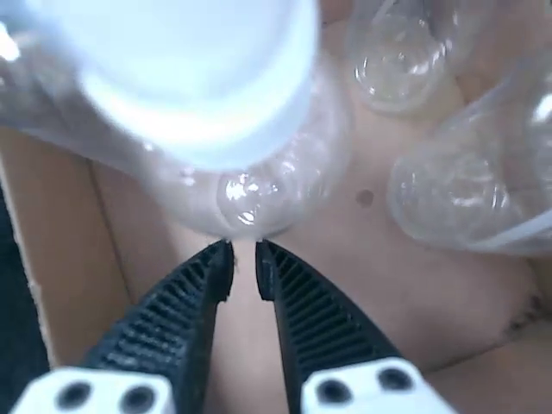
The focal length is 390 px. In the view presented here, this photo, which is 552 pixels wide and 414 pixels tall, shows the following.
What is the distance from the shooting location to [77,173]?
14.3 centimetres

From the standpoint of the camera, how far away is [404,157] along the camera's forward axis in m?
0.15

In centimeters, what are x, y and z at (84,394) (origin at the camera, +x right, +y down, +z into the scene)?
(-3.5, 3.6, 7.4)

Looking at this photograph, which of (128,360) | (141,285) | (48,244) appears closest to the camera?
(128,360)

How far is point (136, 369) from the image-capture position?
80 millimetres

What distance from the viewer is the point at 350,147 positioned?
6.01 inches

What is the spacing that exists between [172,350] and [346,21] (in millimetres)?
136

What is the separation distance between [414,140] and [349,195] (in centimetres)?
3.2

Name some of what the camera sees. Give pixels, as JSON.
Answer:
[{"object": "clear bottle", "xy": [251, 172]}]

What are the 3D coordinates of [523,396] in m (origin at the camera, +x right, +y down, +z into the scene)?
(0.074, 0.057, 0.114)

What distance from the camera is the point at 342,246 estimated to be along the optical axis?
0.15 metres

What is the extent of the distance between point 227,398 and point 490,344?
10.0cm

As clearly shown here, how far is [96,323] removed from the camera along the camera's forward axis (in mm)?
124

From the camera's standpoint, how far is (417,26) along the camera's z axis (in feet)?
0.49

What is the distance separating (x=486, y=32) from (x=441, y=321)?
10.3 centimetres

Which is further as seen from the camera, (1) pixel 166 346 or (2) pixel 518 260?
(2) pixel 518 260

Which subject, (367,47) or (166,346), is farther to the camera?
(367,47)

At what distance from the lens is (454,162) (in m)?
0.14
